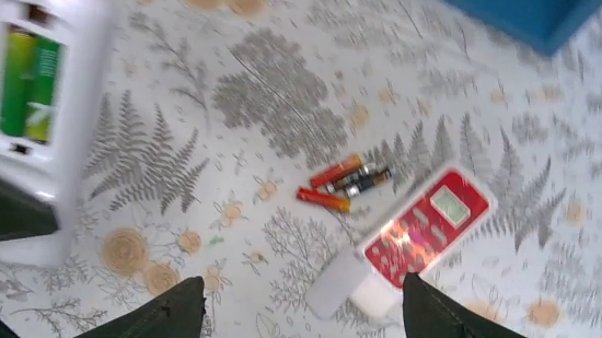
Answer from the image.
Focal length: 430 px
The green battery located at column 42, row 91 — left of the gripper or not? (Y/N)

Y

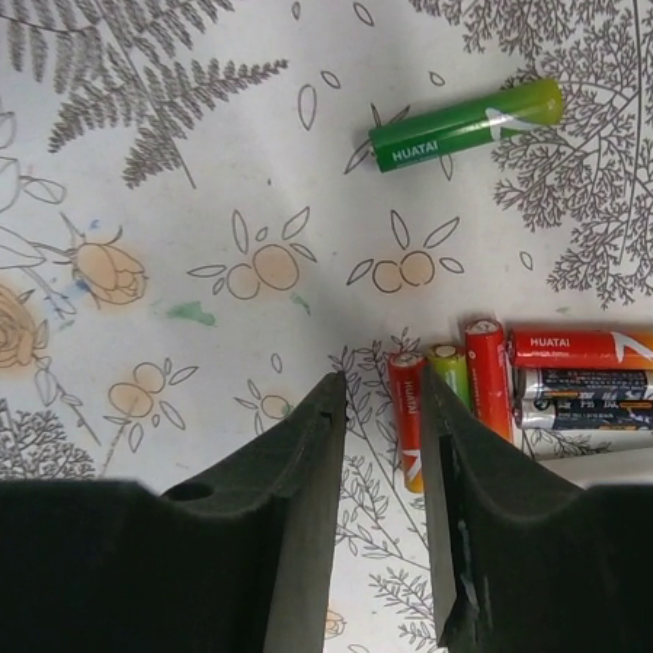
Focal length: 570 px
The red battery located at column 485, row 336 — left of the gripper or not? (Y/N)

N

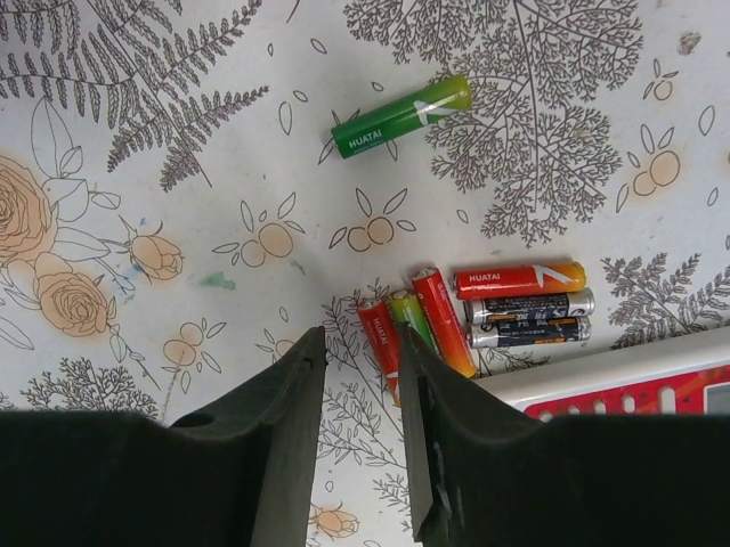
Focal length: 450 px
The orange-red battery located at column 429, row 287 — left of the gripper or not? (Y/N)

N

